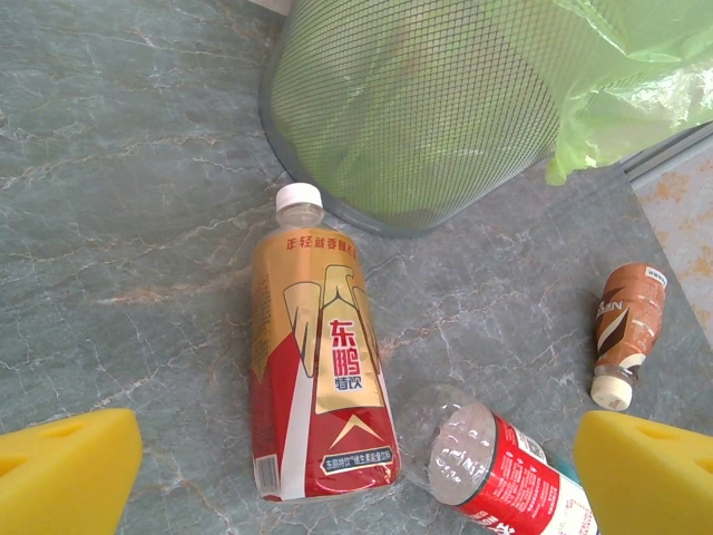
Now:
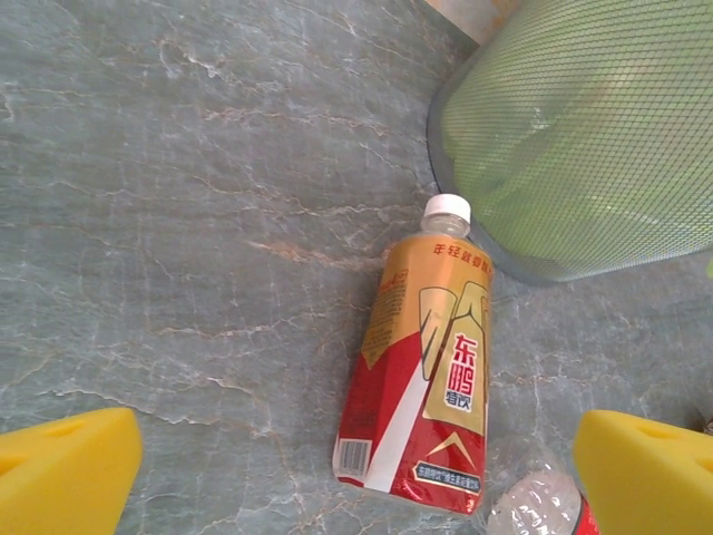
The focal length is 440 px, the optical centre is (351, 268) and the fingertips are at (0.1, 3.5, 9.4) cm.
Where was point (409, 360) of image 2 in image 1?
[290, 363]
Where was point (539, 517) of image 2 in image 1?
[461, 454]
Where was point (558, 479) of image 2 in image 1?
[470, 413]
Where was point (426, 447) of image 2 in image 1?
[327, 440]
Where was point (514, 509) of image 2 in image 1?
[436, 457]
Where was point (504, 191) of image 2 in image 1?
[349, 161]
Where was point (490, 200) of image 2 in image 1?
[342, 173]
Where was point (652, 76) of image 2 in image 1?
[436, 12]
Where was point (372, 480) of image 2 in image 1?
[287, 492]
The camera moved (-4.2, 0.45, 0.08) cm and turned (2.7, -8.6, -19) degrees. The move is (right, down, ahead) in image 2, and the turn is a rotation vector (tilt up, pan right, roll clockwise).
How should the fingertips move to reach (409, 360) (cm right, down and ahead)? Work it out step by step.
Same point in image 1: (290, 363)
Lens distortion: small
With the camera's turn undone = (290, 363) rotated by (-2.7, 8.6, 19) degrees = (324, 369)
Parallax in x = 324 − 409 = -85 px
Pixels from centre = 324 − 351 = -27 px
Depth = (focal length × move right − pixels from centre × move ahead) / parallax = (440 × (-4.2) − (-27) × 0.08) / (-85) = (-1848 − (-2.16)) / (-85) = -1845.84 / (-85) = 21.7 cm
Right of the camera = (x − centre x) × depth / focal length = (409 − 351) × 21.7 / 440 = 2.9 cm
Down from the camera = (y − centre y) × depth / focal length = (360 − 268) × 21.7 / 440 = 4.5 cm
From the fingertips = (right, down, depth) − fingertips = (2.9, 4.5, 21.7) − (0.1, 3.5, 9.4) = (2.8, 1.0, 12.3) cm
Would the fingertips close on that exact spot? no
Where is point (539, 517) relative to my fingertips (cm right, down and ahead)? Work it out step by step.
Same point in image 1: (461, 454)
Lens distortion: small
With the camera's turn undone = (461, 454) rotated by (-2.7, 8.6, 19) degrees = (461, 525)
Parallax in x = 461 − 539 = -78 px
Pixels from centre = 461 − 351 = 110 px
Depth = (focal length × move right − pixels from centre × move ahead) / parallax = (440 × (-4.2) − 110 × 0.08) / (-78) = (-1848 − 8.8) / (-78) = -1856.8 / (-78) = 23.8 cm
Right of the camera ≈ 10.3 cm
Down from the camera ≈ 13.7 cm
From the fingertips = (right, down, depth) − fingertips = (10.3, 13.7, 23.8) − (0.1, 3.5, 9.4) = (10.2, 10.2, 14.4) cm
Would the fingertips close on that exact spot? no
